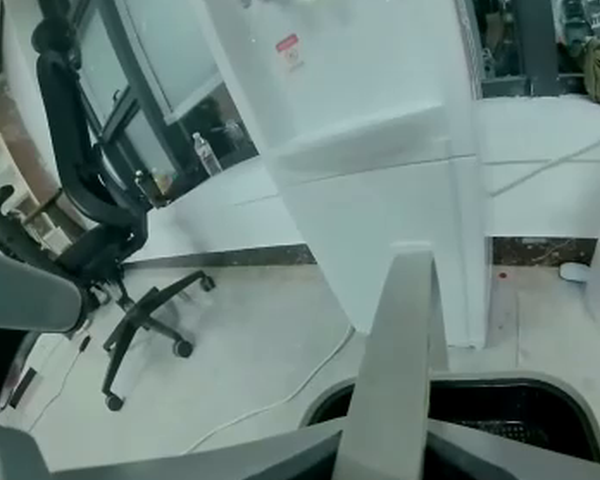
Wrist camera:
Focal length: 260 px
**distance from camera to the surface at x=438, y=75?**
21.5 cm

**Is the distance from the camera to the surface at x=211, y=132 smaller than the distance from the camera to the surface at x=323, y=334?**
no

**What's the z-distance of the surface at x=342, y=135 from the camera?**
27.7 cm

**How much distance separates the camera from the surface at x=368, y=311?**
49.3 cm

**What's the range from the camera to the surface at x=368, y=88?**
28.2 cm

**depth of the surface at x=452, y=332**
39.1 cm

